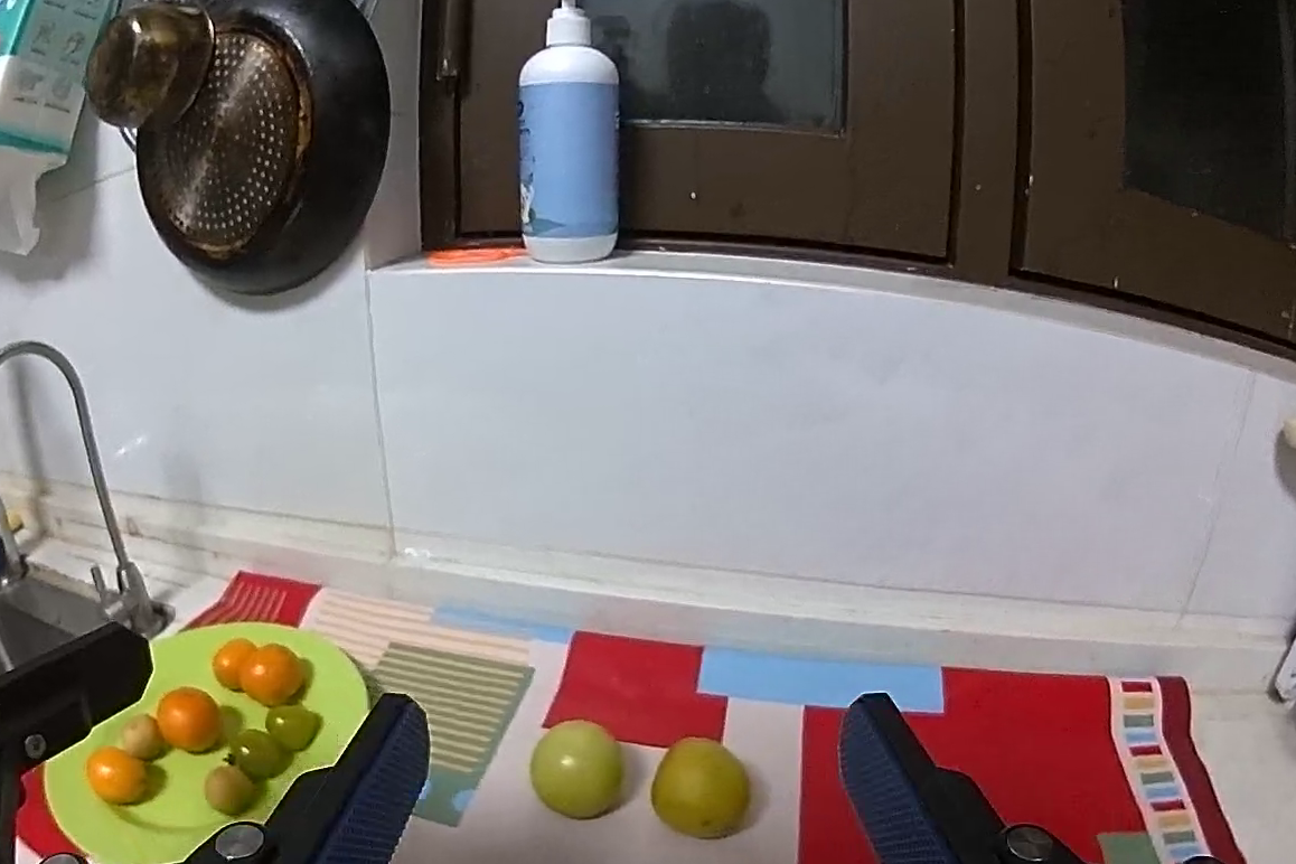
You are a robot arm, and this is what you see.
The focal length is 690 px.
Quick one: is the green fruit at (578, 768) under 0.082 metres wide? yes
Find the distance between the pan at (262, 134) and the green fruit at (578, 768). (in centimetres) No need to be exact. Looks like 40 centimetres.
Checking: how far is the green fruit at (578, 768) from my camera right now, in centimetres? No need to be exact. The green fruit at (578, 768) sits about 32 centimetres away.
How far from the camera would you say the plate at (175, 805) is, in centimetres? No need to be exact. 30 centimetres, roughly.
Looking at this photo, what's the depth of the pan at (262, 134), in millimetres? It's roughly 327 millimetres from the lens.
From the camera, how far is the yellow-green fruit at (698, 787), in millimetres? About 299 millimetres.
